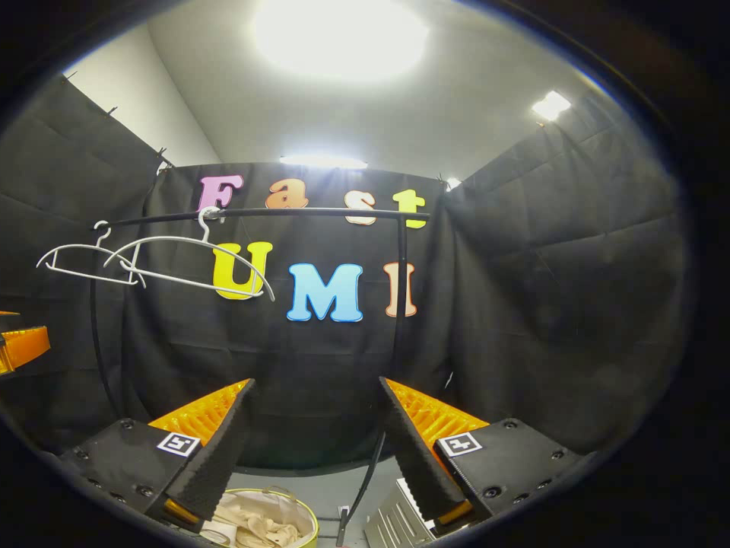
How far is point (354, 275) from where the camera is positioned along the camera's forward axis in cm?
112.4

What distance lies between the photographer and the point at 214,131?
202.9 cm

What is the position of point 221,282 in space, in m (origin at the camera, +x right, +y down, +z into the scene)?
(-0.641, 0.043, 0.957)

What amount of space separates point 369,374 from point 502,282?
0.735 m

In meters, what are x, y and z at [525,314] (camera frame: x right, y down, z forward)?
(0.616, 0.162, 0.760)

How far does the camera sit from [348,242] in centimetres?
116.6

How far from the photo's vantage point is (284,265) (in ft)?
3.495

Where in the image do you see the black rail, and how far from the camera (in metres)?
(264, 211), 0.442 metres

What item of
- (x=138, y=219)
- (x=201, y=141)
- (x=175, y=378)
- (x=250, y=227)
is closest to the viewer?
(x=138, y=219)

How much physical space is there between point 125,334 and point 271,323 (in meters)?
0.796

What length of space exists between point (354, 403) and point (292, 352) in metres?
0.407

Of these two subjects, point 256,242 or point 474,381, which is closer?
point 474,381

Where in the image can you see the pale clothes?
(256, 525)

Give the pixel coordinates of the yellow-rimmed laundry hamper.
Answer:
[307, 511]

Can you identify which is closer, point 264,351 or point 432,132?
point 264,351

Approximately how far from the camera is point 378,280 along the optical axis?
1.144 m

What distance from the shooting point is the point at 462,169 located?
9.572 ft

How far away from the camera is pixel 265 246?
1069 mm

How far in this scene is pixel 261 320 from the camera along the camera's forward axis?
96.3 centimetres

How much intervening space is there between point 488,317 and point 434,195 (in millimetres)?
847
